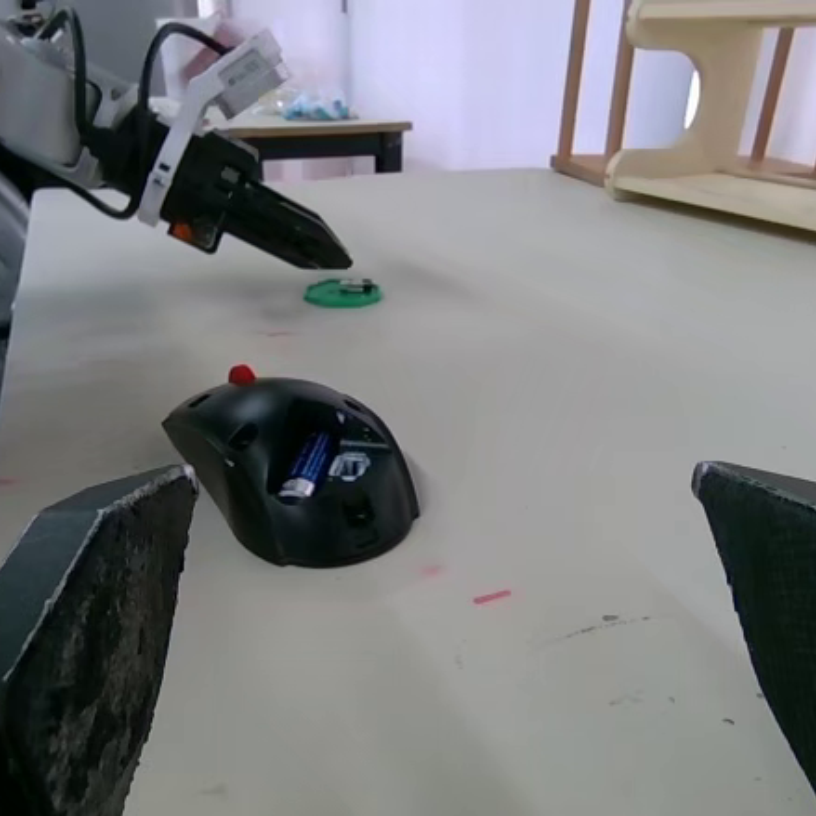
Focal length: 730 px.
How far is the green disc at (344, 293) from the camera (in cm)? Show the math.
Actual size ≈ 4.5 cm
Endpoints: (305, 293), (381, 293)
Size in pixels = 381 - 305 = 76 px
Distance from the camera = focal length · actual size / size in pixels = 730 · 4.5 / 76 = 43.2 cm
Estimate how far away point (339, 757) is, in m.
0.152
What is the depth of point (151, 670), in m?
0.083
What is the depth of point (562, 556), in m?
0.215
